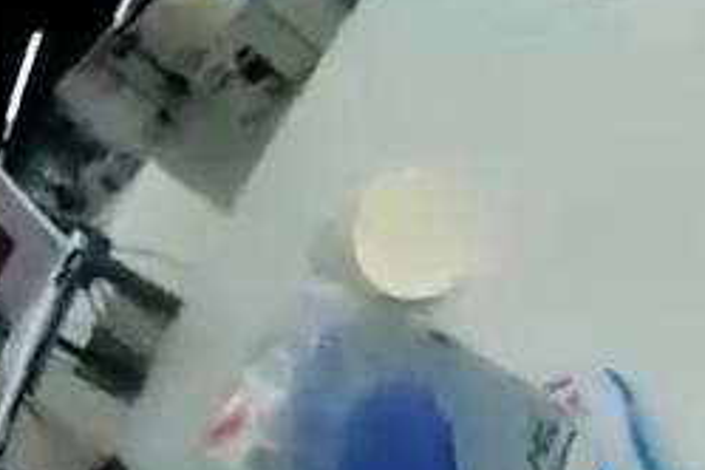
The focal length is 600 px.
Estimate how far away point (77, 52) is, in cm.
456.9
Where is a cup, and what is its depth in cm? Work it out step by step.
Location: (420, 230)
Edges: (390, 175), (450, 294)
Size in the image = √((450 - 390)² + (294 - 175)²) = 133 px
Real size ≈ 6.9 cm
Depth = focal length × real size / size in the image = 600 × 6.9 / 133 = 31.1 cm
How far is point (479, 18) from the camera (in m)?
0.51
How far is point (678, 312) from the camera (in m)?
0.21
